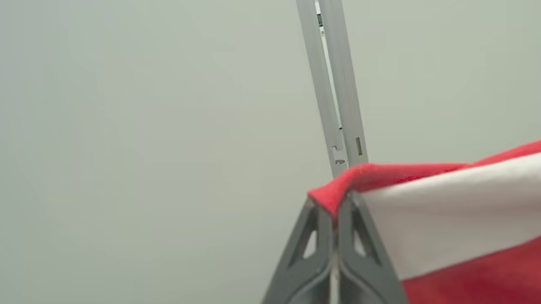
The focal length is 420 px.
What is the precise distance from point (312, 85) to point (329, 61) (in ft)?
0.168

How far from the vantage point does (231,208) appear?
71.7 cm

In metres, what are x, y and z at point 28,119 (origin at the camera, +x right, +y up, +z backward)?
(-0.335, 0.045, -0.614)

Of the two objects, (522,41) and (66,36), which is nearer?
(66,36)

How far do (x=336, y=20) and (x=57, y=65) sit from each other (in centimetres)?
42.5

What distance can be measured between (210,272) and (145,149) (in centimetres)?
24.0

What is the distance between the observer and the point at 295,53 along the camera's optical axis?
69.1 cm

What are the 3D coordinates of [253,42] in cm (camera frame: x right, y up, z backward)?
(-2.6, 17.0, -67.0)

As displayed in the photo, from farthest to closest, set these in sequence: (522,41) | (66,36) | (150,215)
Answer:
(522,41), (150,215), (66,36)

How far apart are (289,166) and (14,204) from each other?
0.418 meters

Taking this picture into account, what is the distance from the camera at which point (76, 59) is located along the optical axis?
61.4cm

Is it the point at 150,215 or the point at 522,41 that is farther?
the point at 522,41

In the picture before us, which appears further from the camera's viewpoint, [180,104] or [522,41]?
[522,41]

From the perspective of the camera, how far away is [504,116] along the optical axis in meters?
0.822

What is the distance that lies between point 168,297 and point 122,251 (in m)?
0.115

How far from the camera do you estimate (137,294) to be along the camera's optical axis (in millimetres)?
704

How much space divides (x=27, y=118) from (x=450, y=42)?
704 millimetres

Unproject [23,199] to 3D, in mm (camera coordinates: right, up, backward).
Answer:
(-357, -70, -632)

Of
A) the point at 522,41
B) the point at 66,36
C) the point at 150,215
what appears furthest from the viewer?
the point at 522,41

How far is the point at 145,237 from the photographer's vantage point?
0.689m

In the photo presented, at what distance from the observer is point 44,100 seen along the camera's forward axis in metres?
0.614

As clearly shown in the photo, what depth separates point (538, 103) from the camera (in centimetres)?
83.6

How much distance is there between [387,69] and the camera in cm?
74.1
